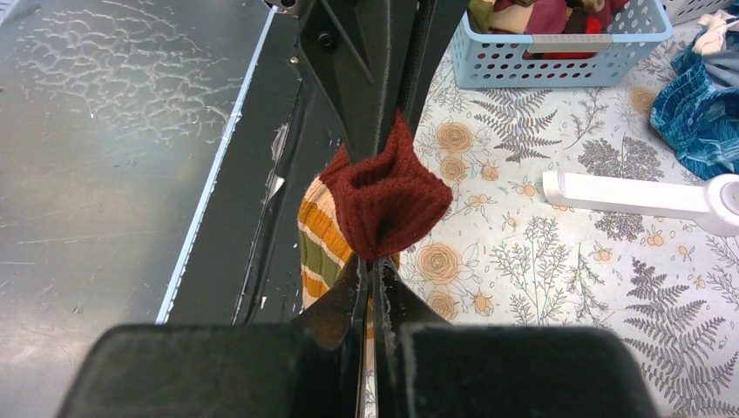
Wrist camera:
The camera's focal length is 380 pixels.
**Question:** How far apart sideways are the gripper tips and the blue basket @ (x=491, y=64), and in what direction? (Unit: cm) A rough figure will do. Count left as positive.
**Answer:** -13

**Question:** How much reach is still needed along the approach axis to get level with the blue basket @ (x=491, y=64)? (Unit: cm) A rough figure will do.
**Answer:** 30

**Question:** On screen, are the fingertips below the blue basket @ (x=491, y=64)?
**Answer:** yes

